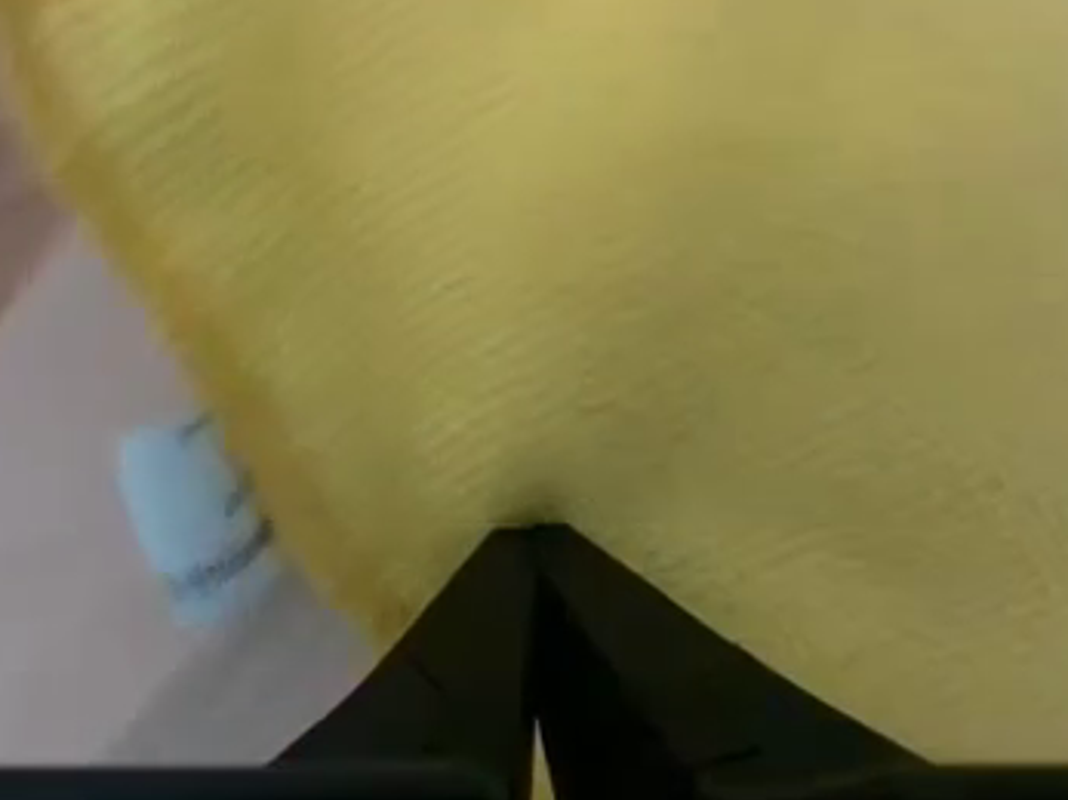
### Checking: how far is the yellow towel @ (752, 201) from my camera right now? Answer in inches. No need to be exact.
approx. 4 in

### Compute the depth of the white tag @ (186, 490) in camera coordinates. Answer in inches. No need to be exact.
approx. 4 in

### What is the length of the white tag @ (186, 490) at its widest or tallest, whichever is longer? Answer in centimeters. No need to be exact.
approx. 2 cm

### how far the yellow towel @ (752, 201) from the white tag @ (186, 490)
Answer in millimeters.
approx. 67 mm

